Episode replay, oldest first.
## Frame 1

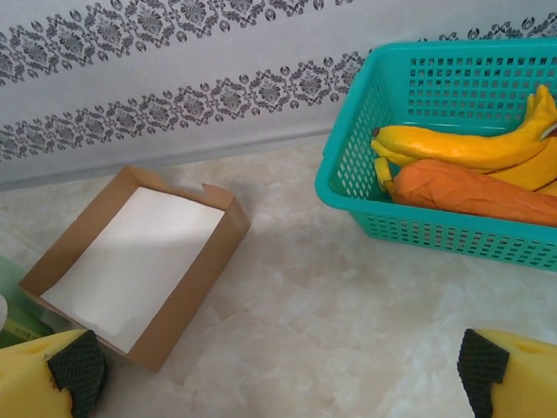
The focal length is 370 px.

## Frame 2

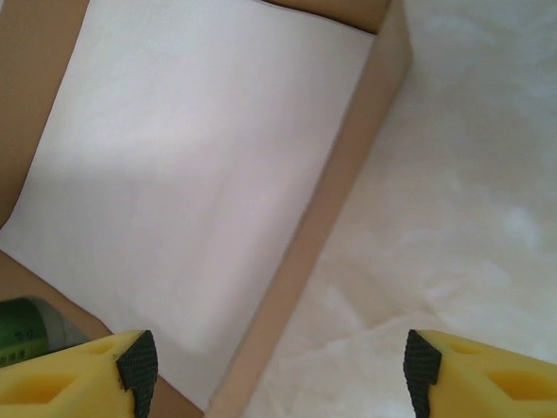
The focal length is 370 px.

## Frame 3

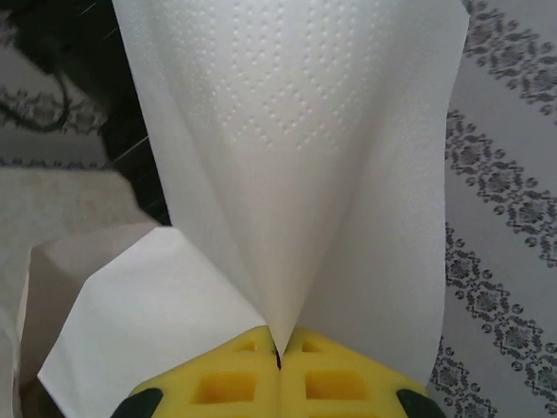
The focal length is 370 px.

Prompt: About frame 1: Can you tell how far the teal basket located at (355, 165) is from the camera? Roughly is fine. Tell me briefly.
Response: Estimated at 41 cm.

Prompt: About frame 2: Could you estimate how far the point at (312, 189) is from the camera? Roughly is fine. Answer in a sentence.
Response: It's about 18 cm away.

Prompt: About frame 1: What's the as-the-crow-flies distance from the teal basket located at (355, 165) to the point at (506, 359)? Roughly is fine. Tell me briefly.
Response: Roughly 35 cm in a straight line.

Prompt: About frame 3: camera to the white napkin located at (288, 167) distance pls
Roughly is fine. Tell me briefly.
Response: Roughly 7 cm from the viewpoint.

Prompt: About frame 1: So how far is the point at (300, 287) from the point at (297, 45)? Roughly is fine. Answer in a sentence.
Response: I get 30 cm.

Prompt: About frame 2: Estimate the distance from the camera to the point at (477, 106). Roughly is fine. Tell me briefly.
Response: Approximately 16 cm.

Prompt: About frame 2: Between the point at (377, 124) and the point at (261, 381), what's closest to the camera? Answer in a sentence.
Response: It looks like the point at (377, 124) is nearer.

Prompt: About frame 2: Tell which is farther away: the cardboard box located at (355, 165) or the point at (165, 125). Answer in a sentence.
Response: My answer is the point at (165, 125).

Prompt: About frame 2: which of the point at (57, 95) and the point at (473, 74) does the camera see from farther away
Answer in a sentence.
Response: The point at (57, 95), it's more distant.

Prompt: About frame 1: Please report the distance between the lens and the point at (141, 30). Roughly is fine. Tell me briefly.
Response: Roughly 47 cm from the viewpoint.

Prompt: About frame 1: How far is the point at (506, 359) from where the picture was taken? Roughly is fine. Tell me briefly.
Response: Close to 8 cm.

